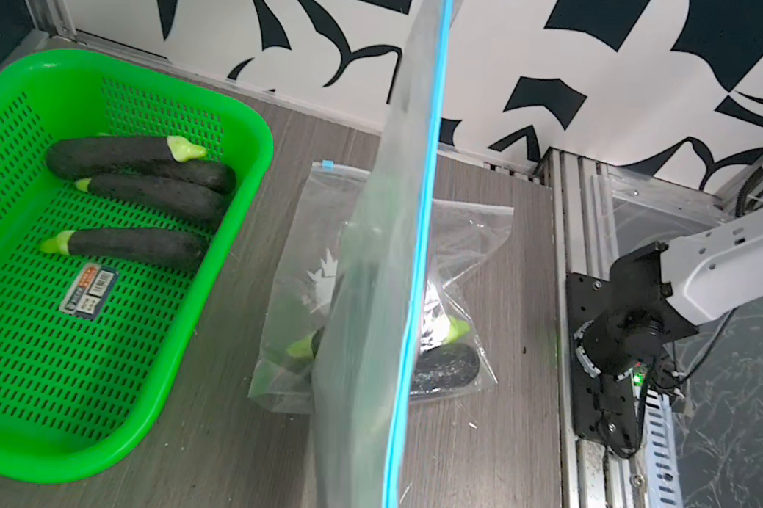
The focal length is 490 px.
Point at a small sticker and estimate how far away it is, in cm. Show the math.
Location: (88, 293)
Edge pixels: (76, 315), (102, 266)
Apparent size = sqrt((102 - 76)^2 + (315 - 266)^2) = 55 px
Actual size ≈ 5.1 cm
Distance from the camera = focal length * actual size / apparent size = 490 * 5.1 / 55 = 45.4 cm
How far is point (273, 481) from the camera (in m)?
0.44
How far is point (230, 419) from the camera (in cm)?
45.5
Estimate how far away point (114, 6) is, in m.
0.66
